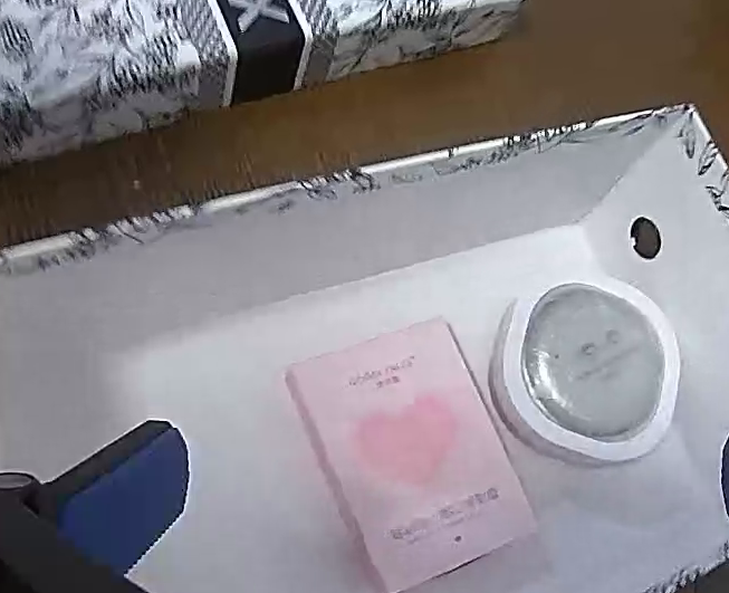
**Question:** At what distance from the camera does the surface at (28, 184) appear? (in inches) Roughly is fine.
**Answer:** 13 in

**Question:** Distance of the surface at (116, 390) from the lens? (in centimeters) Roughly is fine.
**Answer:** 30 cm

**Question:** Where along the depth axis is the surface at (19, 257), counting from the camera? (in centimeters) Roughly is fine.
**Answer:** 21 cm

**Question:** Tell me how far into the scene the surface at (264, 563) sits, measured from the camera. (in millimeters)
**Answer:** 294 mm

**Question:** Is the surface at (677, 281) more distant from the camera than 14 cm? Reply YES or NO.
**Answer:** YES

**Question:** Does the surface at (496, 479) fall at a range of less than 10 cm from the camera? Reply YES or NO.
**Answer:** NO

